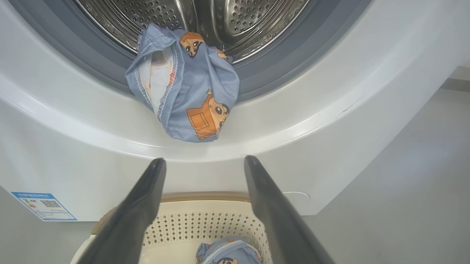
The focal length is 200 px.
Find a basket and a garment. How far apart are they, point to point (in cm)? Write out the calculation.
Basket: at (195, 221), depth ≈ 36.3 cm
Garment: at (182, 78), depth ≈ 21.4 cm
Difference across the image ≈ 22.4 cm
Depth difference = 36.3 - 21.4 = 14.9 cm
Total distance = sqrt(difference across the image^2 + depth difference^2) = sqrt(22.4^2 + 14.9^2) = 26.9 cm
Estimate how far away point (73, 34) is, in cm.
18.4
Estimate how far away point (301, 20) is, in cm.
19.6
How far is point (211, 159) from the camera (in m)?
0.278
